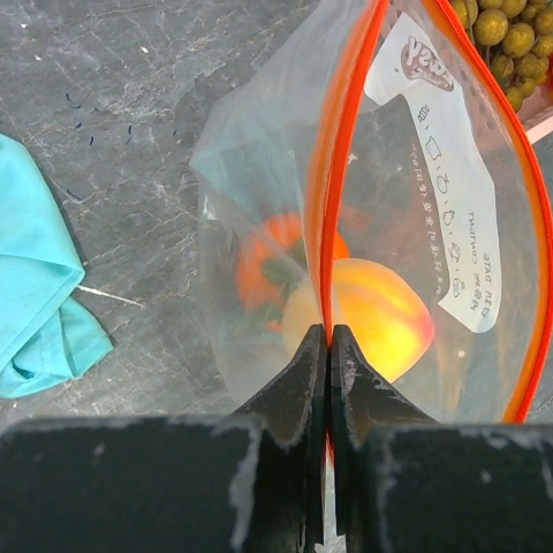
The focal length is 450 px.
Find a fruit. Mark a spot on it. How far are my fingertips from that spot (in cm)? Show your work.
Where the fingertips would meet: at (329, 333), depth ≈ 14.9 cm
Fruit: at (492, 25), depth ≈ 36.6 cm
Forward = object depth - fingertip depth = 36.6 - 14.9 = 21.7 cm
Right of the fingertips ≈ 13.0 cm
Down from the fingertips ≈ -22.4 cm
Distance = sqrt(forward^2 + right^2 + down^2) = sqrt(21.7^2 + 13.0^2 + (-22.4)^2) = 33.8 cm
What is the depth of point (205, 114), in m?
0.355
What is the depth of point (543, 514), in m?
0.029
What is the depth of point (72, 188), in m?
0.318
